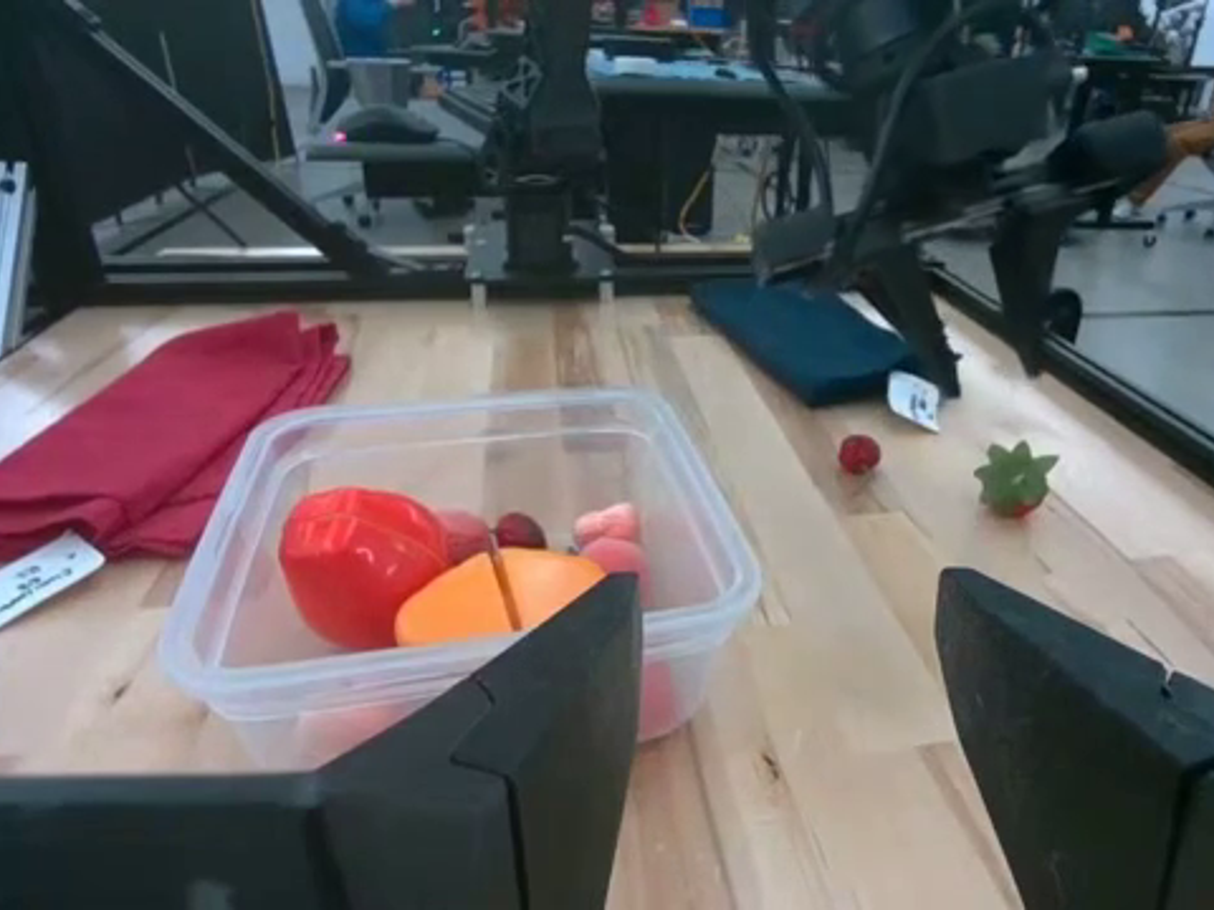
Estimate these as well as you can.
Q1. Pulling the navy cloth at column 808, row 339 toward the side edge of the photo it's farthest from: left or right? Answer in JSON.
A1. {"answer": "left"}

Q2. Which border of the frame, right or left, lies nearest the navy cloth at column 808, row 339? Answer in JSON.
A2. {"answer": "right"}

